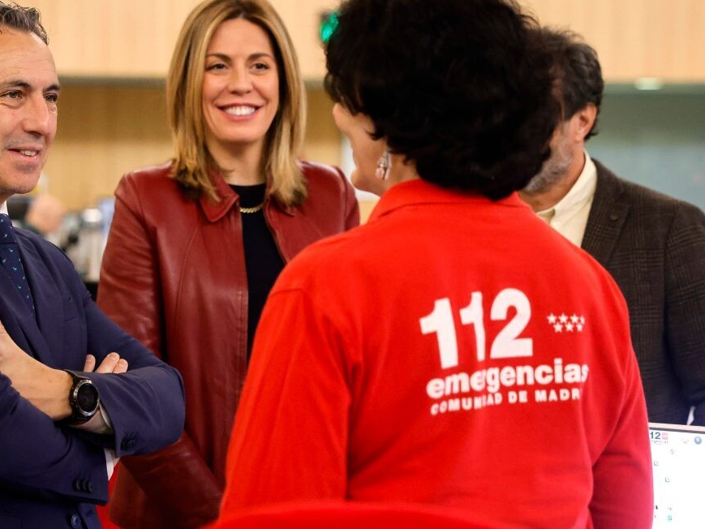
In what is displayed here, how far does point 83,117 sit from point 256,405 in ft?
25.2

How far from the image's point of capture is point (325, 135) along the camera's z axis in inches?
334

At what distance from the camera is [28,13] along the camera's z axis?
1620 mm

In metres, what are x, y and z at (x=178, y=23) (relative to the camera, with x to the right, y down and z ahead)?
(-1.24, -1.71, 7.91)

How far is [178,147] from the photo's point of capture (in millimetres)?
2169

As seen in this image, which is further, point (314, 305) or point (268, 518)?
point (314, 305)

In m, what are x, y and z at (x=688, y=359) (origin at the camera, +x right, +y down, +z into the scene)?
(0.59, 0.16, 1.98)

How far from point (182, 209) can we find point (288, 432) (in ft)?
3.67

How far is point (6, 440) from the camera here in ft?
4.43

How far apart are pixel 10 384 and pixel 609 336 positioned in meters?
0.73

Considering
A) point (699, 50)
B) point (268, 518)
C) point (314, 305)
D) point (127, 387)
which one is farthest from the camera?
point (699, 50)

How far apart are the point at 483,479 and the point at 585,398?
0.16 metres

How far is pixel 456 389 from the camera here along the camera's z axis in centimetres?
105

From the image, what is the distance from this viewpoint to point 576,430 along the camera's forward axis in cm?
113

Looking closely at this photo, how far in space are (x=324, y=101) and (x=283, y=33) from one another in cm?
646

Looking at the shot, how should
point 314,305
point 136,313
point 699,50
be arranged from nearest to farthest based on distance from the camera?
point 314,305
point 136,313
point 699,50

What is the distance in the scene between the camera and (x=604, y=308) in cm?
117

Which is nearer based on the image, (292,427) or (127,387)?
(292,427)

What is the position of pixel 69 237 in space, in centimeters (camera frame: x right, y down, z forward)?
(-174, -17, 683)

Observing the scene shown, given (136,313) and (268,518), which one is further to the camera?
(136,313)

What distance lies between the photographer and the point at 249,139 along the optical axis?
85.6 inches

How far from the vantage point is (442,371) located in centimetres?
104

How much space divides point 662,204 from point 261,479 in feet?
4.04
